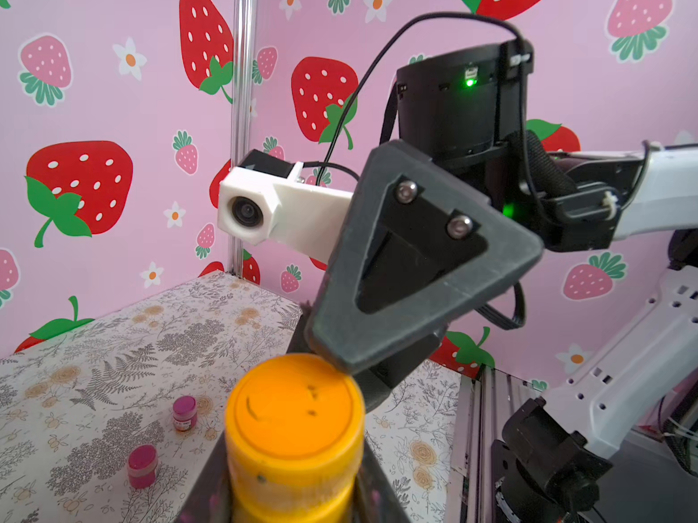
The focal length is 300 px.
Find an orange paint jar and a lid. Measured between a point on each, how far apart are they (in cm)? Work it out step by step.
Orange paint jar: at (295, 450), depth ≈ 6.1 cm
Lid: at (292, 399), depth ≈ 7.1 cm
Offset in the image plane ≈ 0.6 cm
Depth offset = 7.1 − 6.1 = 1.0 cm
Total distance = √(offset in the image plane² + depth offset²) = √(0.6² + 1.0²) = 1.2 cm
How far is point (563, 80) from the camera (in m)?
0.471
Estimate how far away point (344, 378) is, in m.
0.076
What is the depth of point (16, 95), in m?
0.448
